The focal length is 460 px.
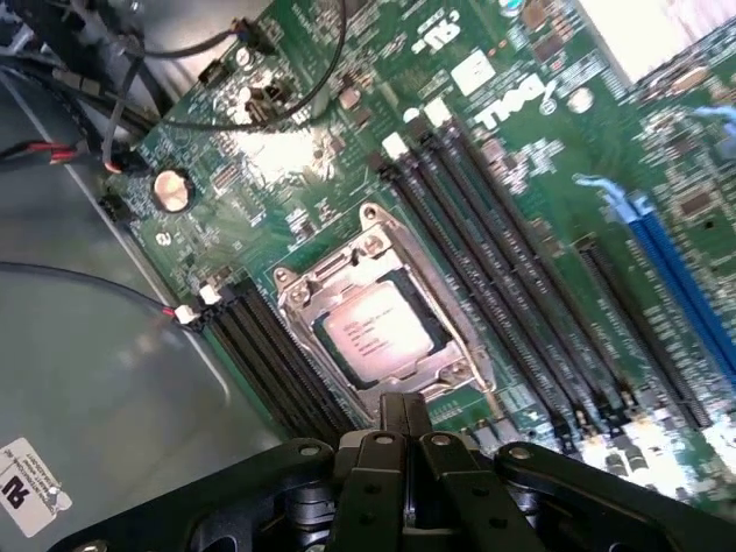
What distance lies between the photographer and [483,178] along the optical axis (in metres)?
0.185

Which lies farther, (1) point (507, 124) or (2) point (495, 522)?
(1) point (507, 124)

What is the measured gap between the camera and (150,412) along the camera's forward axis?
20.6 cm

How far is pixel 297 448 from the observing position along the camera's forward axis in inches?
4.13

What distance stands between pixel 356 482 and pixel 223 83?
0.622ft

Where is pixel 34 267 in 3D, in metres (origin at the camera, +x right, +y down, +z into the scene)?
(-0.143, -0.004, 0.194)

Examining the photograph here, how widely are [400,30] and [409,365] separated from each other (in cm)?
14.3

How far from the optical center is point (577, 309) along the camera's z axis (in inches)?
7.46

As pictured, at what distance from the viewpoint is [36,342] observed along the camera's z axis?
0.181 metres

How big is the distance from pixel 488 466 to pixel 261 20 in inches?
7.69

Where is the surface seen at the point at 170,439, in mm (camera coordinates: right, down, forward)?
(-90, 75, 207)

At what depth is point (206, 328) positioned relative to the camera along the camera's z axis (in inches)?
9.68

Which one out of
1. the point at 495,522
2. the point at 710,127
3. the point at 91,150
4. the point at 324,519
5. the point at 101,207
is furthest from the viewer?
the point at 101,207

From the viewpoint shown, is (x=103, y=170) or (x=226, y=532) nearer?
(x=226, y=532)

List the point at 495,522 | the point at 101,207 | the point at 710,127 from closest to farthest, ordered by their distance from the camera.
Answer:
the point at 495,522 → the point at 710,127 → the point at 101,207

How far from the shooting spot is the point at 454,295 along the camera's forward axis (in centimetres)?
20.3

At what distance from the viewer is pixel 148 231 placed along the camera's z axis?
24.5cm

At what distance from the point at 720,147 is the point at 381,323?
0.146m

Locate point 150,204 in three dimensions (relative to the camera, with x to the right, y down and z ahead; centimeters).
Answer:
(-11.4, -3.8, 24.0)

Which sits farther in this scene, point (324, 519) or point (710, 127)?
point (710, 127)

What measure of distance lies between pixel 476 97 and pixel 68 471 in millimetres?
211

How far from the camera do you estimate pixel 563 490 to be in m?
0.090
